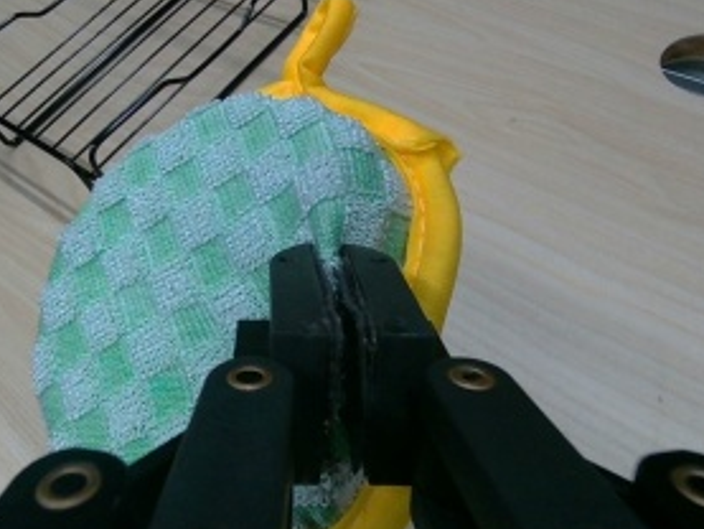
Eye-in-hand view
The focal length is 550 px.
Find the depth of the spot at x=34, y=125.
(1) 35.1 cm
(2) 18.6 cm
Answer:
(1)
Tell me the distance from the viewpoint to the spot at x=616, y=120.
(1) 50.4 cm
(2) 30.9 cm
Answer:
(2)
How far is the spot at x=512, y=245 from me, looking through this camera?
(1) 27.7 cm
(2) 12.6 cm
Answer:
(1)
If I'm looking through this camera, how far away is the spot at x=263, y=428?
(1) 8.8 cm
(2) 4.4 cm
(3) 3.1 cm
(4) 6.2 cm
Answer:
(4)
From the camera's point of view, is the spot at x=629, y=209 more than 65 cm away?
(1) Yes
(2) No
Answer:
(2)
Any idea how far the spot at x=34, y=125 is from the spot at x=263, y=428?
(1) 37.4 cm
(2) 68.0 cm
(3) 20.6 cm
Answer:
(1)
